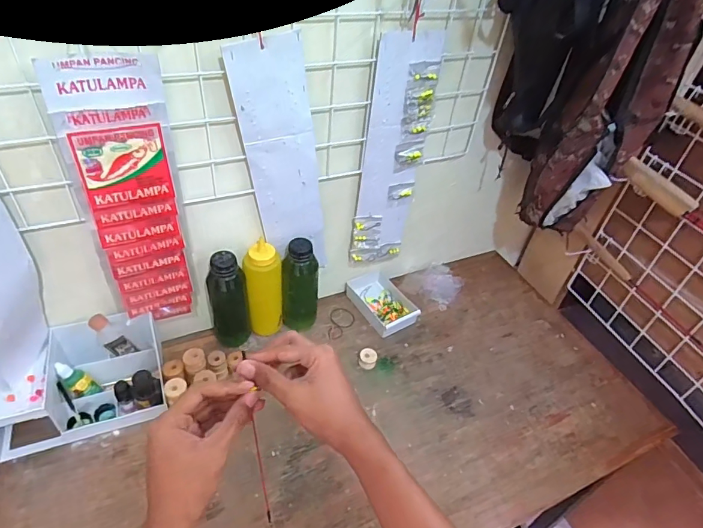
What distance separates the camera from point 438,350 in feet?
2.76

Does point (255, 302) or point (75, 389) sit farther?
point (255, 302)

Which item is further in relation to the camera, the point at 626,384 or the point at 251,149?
the point at 626,384

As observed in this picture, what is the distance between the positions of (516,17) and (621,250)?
18.56 inches

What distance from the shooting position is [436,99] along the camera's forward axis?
0.68 m

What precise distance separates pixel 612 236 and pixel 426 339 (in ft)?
1.32

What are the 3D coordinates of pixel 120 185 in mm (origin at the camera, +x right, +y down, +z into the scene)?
(-284, -97, 555)

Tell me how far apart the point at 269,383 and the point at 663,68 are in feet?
2.14

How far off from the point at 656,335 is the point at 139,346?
894mm

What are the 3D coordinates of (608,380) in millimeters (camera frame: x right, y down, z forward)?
(475, 216, 831)

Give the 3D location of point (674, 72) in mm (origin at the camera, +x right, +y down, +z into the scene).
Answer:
(433, -257, 603)

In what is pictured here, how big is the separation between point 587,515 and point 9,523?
1.12m

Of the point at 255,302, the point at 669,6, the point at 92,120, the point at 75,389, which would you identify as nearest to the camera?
the point at 92,120

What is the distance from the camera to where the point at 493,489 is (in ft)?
2.18

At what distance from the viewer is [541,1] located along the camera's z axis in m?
0.57

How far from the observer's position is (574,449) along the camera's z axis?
29.11 inches

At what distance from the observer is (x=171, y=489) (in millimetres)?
353

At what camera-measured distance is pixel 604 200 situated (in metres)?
0.85

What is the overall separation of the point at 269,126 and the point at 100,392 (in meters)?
0.48

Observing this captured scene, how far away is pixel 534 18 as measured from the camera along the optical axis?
0.59 metres

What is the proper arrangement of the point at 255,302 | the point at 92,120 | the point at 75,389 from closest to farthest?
the point at 92,120, the point at 75,389, the point at 255,302

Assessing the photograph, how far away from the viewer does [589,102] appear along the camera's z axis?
0.63 metres
